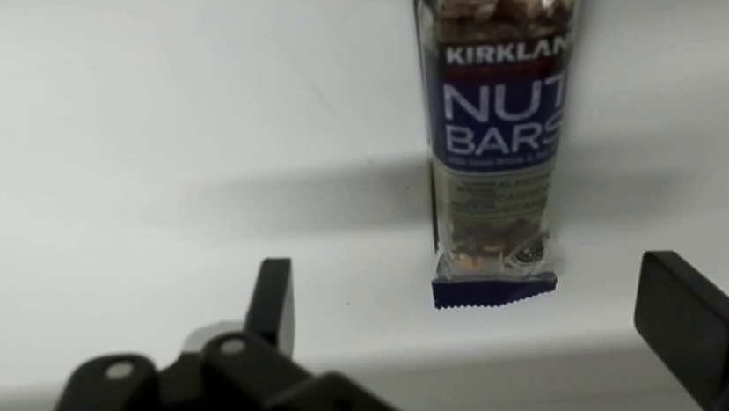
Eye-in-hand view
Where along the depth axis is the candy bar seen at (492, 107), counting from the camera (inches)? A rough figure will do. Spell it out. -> six inches
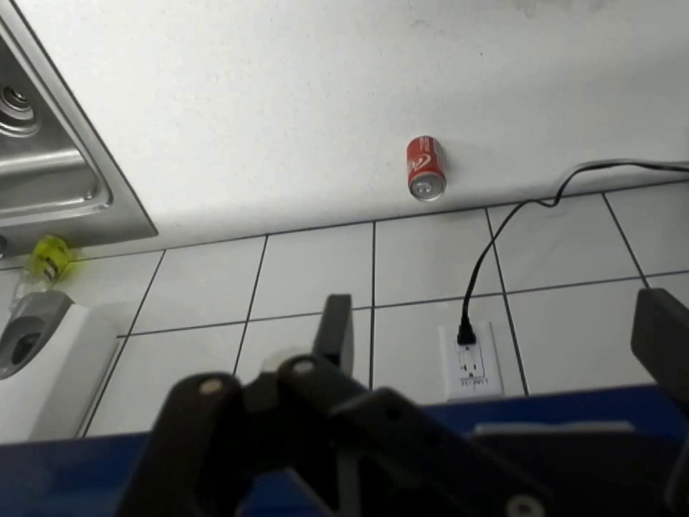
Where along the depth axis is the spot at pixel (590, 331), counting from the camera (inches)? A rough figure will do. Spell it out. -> twenty-seven inches
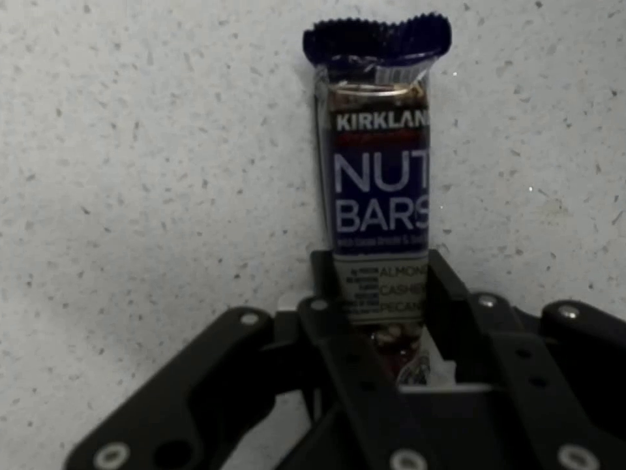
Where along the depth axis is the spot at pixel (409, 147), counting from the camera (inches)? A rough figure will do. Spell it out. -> five inches
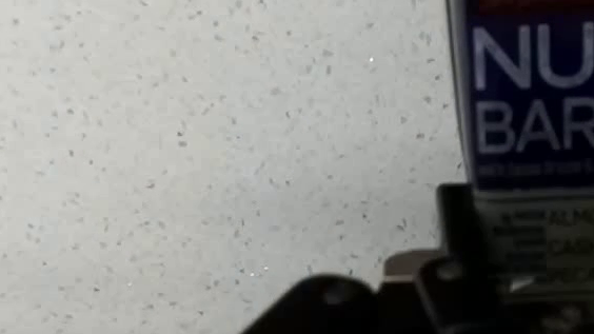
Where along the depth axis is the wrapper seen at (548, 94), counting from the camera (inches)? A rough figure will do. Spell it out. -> five inches
